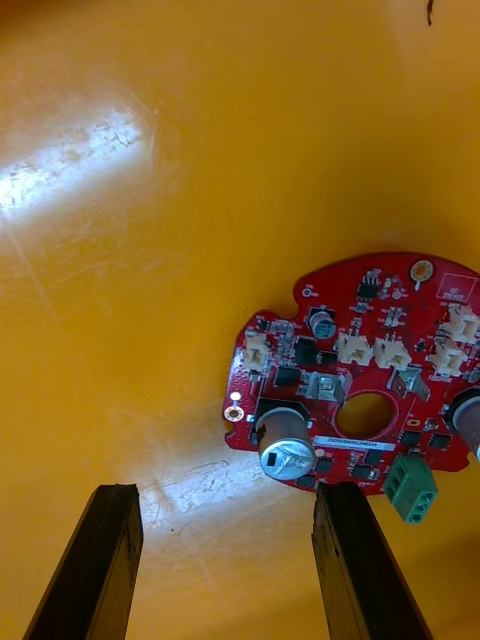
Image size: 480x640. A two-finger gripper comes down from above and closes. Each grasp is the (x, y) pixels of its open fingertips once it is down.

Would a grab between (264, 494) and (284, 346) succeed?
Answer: Yes

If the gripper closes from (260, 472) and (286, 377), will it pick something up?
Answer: Yes

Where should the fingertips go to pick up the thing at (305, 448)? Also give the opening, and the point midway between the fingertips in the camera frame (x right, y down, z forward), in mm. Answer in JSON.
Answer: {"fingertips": [[221, 439], [343, 417]], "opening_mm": 38, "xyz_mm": [16, 36, 121]}

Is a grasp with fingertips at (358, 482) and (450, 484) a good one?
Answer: Yes

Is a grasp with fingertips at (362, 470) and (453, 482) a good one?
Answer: Yes

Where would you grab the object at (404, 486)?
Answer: [[362, 476], [448, 486]]

